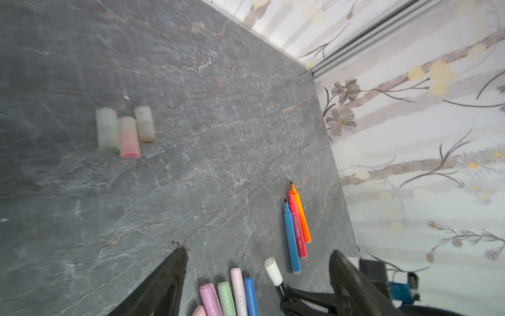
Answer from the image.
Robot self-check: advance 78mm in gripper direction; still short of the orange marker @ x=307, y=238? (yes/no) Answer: Yes.
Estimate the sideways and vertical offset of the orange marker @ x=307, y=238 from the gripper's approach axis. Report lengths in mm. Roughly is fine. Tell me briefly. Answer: The gripper should go 103mm right and 210mm down.
